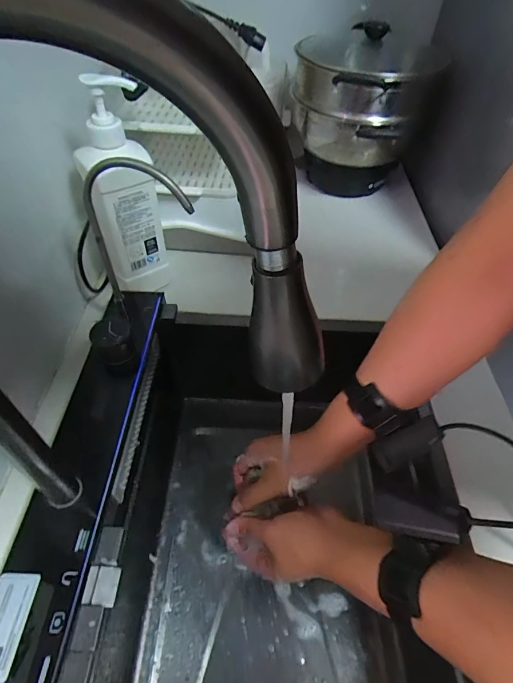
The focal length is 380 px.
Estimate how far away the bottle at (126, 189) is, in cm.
51.1
